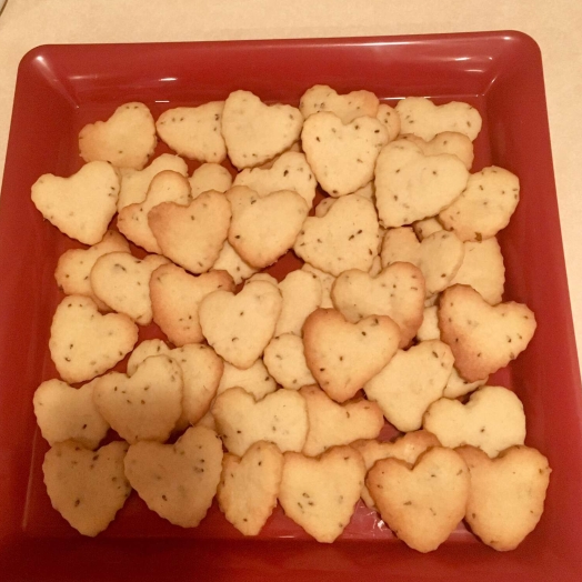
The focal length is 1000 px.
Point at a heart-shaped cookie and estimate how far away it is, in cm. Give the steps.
Position in the image: (421, 497)
Edges: (375, 505), (469, 485)
Apparent span = √((469 - 375)² + (505 - 485)²) = 96 px
Physical span ≈ 4.0 cm
Depth = focal length × physical span / apparent span = 1000 × 4.0 / 96 = 41.7 cm
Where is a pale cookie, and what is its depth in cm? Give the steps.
Position in the image: (479, 420)
Edges: (423, 422), (524, 419)
Apparent span = √((524 - 423)² + (422 - 419)²) = 101 px
Physical span ≈ 4.5 cm
Depth = focal length × physical span / apparent span = 1000 × 4.5 / 101 = 44.6 cm
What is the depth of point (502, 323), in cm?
44.2
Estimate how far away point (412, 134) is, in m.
0.484
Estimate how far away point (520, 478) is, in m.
0.425
